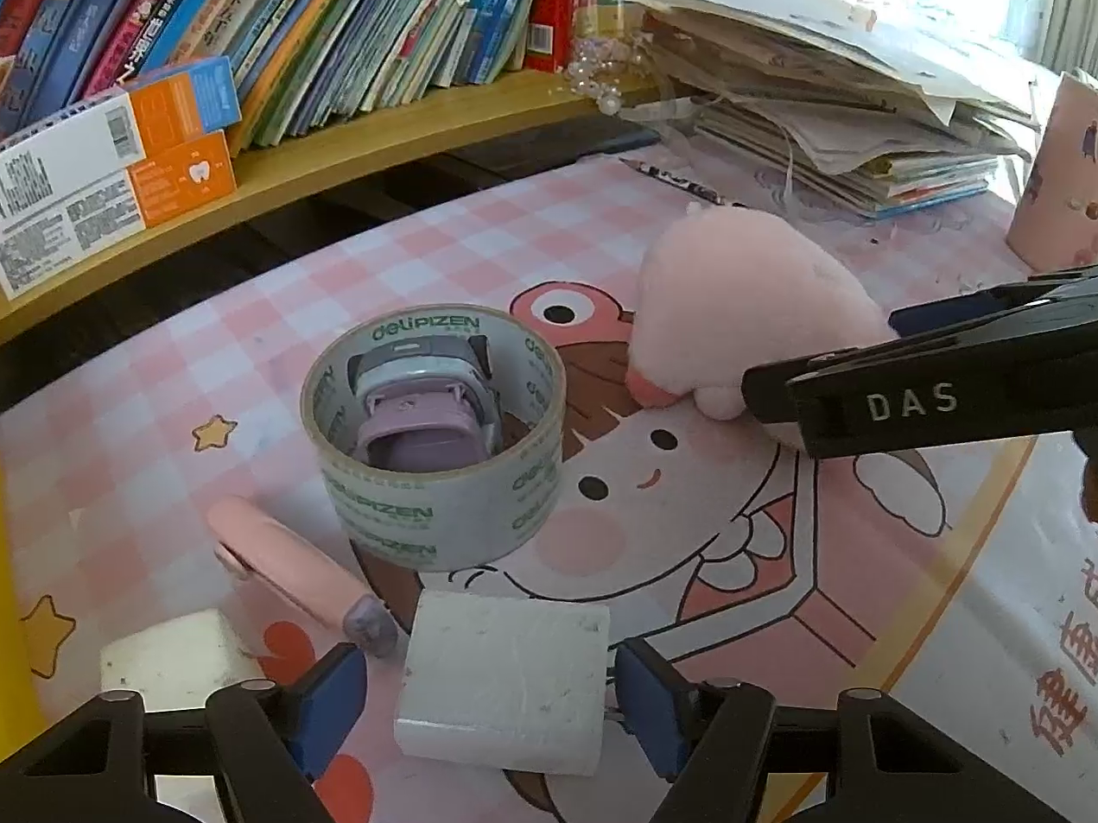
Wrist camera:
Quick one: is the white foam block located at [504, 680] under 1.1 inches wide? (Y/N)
N.
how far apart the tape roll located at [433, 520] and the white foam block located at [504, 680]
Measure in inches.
2.1
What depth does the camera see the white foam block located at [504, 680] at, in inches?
6.0
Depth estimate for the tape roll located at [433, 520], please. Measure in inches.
7.2
